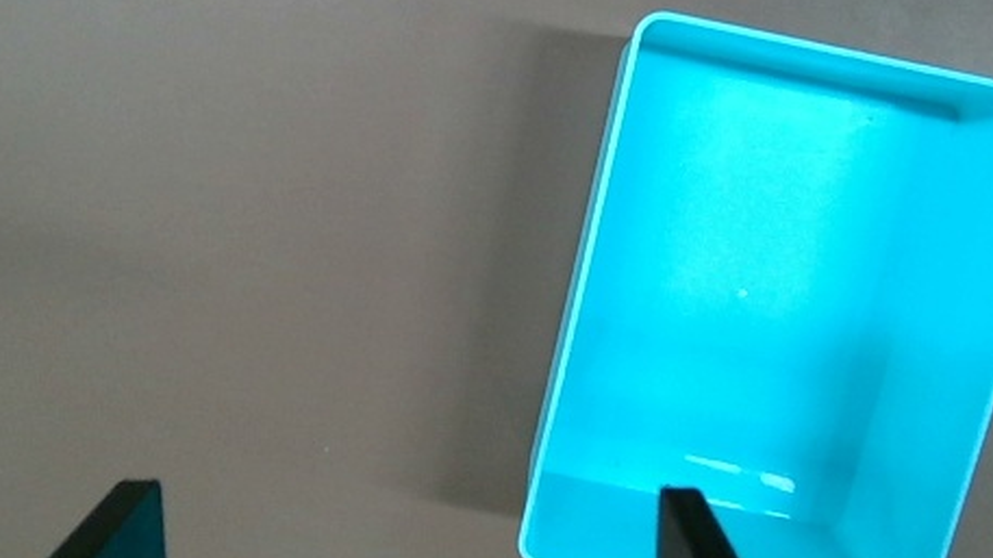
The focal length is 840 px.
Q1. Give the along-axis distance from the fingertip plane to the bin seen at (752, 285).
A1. Around 38.8 cm forward.

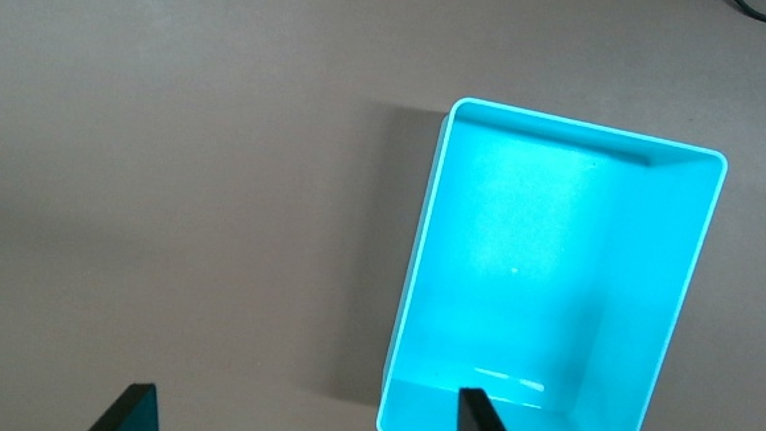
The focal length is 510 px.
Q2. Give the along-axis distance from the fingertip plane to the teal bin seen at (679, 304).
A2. Around 27.0 cm forward.

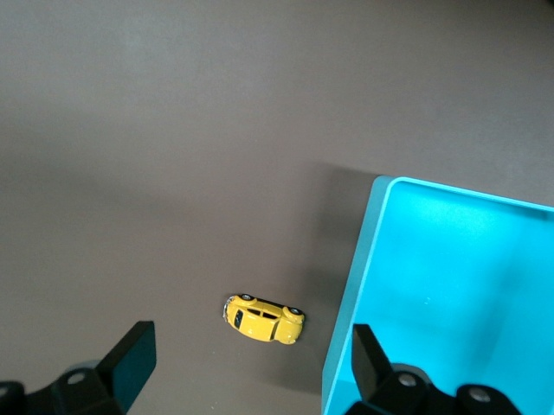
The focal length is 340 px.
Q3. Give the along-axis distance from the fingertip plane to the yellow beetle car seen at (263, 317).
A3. Around 26.2 cm forward.

